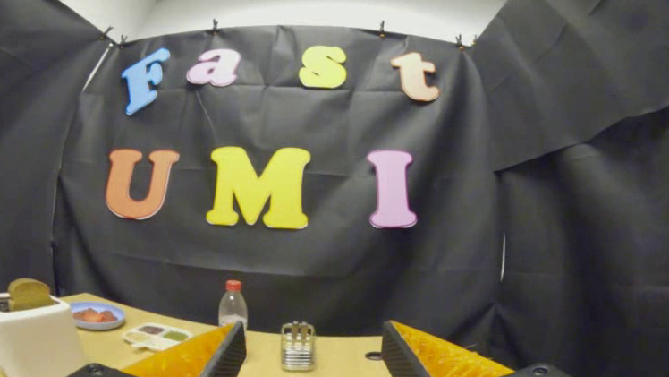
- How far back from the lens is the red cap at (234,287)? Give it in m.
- Approximately 0.556 m.
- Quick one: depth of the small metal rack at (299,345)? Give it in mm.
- Close to 539 mm.
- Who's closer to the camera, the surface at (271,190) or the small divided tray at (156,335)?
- The small divided tray at (156,335), by the look of it.
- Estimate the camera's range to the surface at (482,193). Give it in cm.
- That's 97.5 cm.
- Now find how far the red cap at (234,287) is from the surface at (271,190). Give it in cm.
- About 49.3 cm apart.
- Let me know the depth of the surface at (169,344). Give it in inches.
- It's roughly 20.3 in from the lens.
